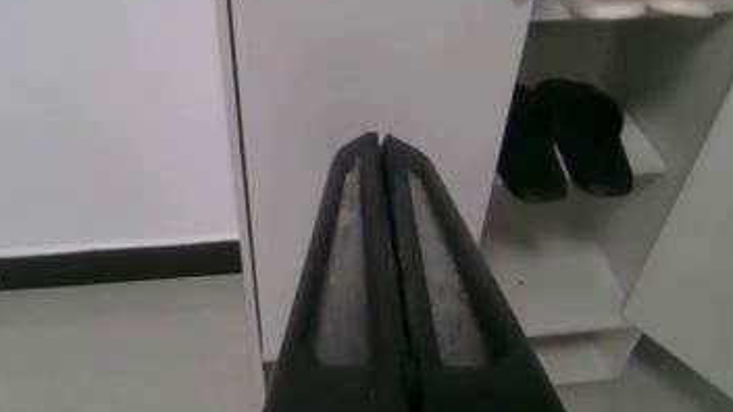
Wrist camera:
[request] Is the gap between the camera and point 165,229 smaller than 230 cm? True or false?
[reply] True.
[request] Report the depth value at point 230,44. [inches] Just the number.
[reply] 18.1
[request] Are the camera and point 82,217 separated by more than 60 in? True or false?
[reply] False.
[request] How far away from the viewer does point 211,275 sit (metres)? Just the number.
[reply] 0.992
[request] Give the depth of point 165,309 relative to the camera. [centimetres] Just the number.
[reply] 94.8
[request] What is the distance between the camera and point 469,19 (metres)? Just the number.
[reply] 0.496
